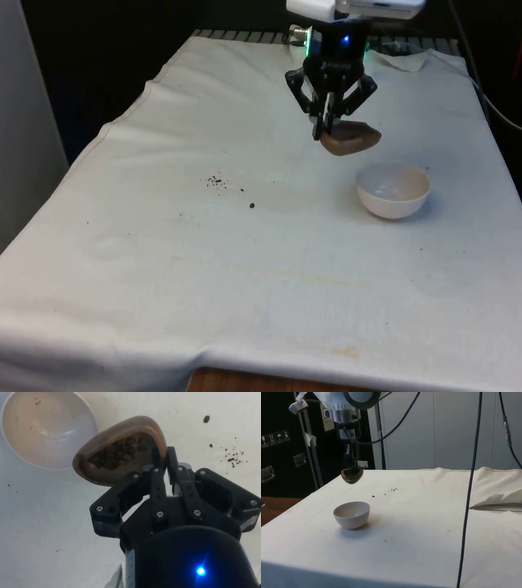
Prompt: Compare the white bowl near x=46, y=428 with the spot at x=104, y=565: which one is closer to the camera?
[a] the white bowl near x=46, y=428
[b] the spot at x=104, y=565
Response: [a] the white bowl near x=46, y=428

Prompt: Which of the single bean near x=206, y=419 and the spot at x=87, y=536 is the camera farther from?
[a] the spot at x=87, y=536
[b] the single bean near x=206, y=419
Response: [a] the spot at x=87, y=536

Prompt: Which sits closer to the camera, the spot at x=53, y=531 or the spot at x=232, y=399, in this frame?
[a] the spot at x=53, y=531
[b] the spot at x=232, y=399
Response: [b] the spot at x=232, y=399

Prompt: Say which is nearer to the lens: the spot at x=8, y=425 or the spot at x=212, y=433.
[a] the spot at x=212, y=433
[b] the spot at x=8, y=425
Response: [b] the spot at x=8, y=425

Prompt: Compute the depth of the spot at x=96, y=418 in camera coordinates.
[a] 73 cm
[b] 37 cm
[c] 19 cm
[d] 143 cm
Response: [b] 37 cm

